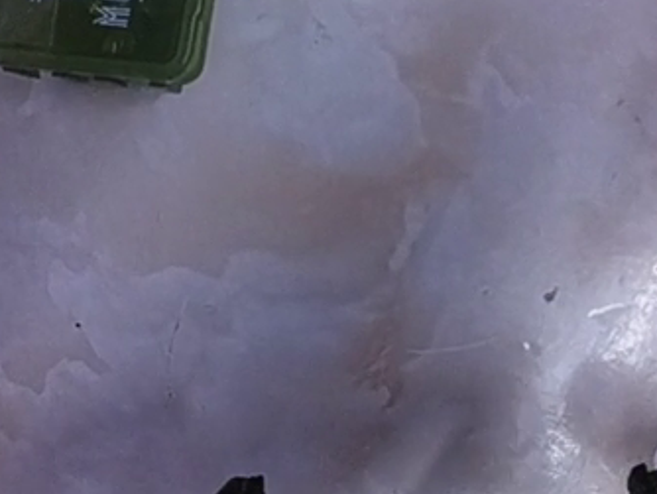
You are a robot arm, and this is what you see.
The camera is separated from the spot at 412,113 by 5 inches.
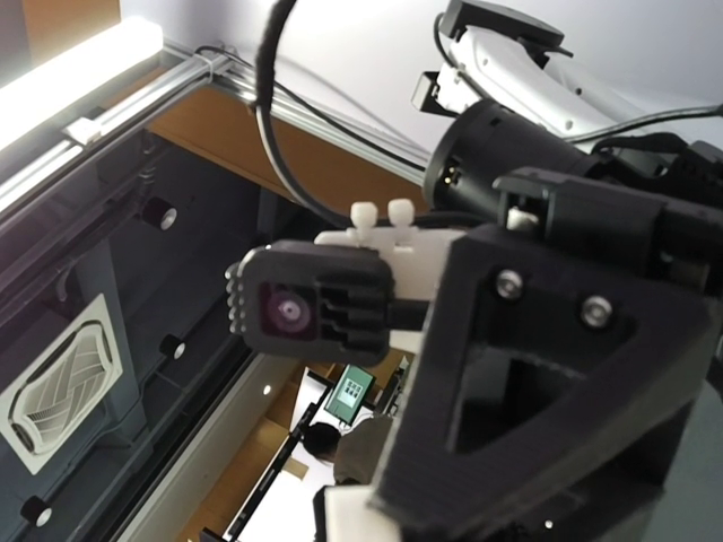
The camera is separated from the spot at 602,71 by 22 inches.
